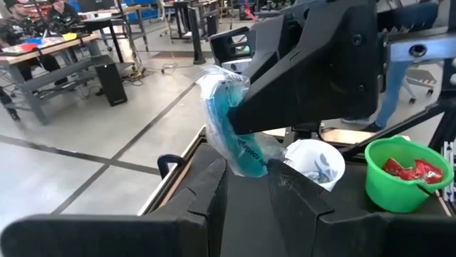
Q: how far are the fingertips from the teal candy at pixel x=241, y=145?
approx. 0.5 inches
